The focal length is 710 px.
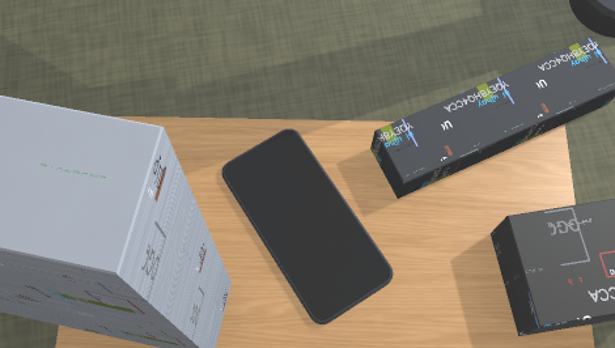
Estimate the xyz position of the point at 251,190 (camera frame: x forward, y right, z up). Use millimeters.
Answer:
(571, -45, -13)

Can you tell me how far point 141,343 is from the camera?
0.534 metres

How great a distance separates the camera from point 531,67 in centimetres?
57.7

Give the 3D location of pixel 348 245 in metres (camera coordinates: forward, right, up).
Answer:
(0.557, 0.032, -0.055)

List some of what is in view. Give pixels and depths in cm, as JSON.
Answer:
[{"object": "box", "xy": [569, 267], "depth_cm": 51.0}, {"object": "phone", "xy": [306, 225], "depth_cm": 56.2}]

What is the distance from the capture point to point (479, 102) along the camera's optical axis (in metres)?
0.566

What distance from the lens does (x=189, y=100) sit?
1.992 ft

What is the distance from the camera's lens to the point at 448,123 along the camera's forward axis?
560 millimetres

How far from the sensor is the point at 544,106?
566 mm

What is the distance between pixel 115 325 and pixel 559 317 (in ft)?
0.975

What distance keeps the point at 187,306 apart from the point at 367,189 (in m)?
0.229

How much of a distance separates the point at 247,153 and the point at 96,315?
21.2 cm

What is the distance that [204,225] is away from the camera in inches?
15.57

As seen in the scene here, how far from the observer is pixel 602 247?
20.27 inches
